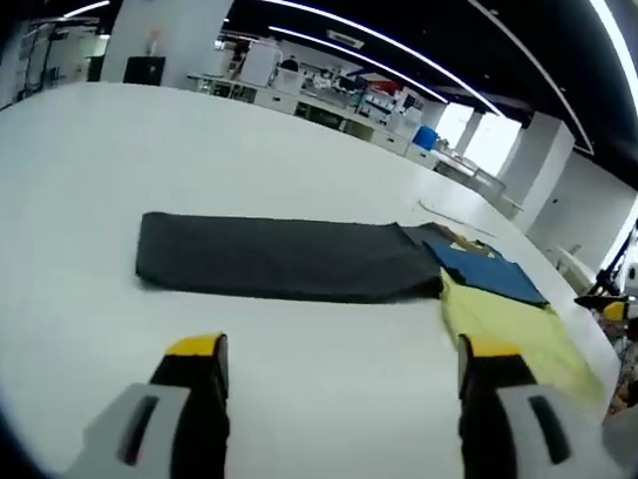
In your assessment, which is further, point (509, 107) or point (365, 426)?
point (509, 107)

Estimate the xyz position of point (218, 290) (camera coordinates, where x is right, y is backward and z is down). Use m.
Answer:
(-0.074, -0.170, 0.037)

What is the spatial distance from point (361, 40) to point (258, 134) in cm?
558.7

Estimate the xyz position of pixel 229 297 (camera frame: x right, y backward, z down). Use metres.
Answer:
(-0.067, -0.172, 0.043)

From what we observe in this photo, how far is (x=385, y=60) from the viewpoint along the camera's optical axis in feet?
15.762

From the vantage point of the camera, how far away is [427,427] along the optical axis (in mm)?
121

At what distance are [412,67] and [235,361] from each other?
673.3 centimetres

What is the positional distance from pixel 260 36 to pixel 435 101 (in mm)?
5184

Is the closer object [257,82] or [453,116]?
[257,82]

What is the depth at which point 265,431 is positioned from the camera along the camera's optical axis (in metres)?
0.101

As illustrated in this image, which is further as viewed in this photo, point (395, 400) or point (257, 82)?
point (257, 82)

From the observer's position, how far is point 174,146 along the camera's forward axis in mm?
350

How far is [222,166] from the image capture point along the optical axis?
1.123ft

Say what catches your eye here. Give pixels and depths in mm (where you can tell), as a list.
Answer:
- white table [95,193]
- long dark grey cloth [283,257]: 222 mm
- blue garment [488,271]: 343 mm
- yellow garment [517,334]: 232 mm

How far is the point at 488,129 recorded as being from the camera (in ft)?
15.261

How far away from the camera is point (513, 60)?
2.032 metres

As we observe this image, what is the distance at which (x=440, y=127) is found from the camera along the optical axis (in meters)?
6.012

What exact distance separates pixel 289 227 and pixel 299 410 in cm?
18.5
